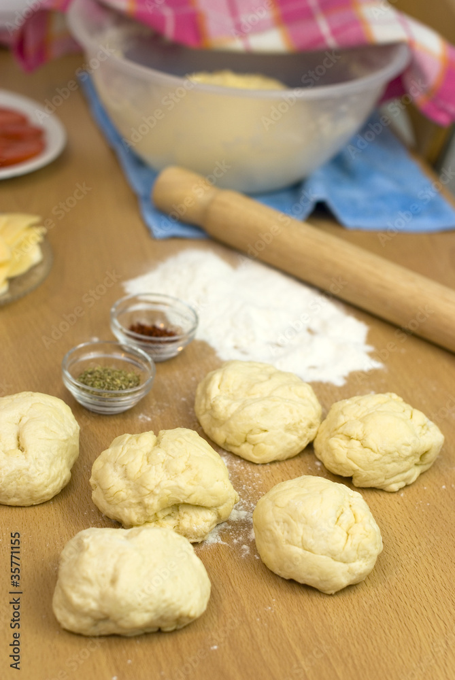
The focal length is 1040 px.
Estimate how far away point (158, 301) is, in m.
0.816
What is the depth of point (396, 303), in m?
0.812
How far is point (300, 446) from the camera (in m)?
0.712
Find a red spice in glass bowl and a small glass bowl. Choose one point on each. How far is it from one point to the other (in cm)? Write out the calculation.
Red spice in glass bowl: at (154, 324), depth ≈ 80.8 cm
Small glass bowl: at (109, 360), depth ≈ 75.9 cm
Offset in the image plane ≈ 4.0 cm
Depth offset = 80.8 - 75.9 = 4.9 cm
Straight-line distance = √(offset in the image plane² + depth offset²) = √(4.0² + 4.9²) = 6.3 cm
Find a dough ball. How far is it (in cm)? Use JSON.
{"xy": [128, 582], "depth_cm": 59.3}
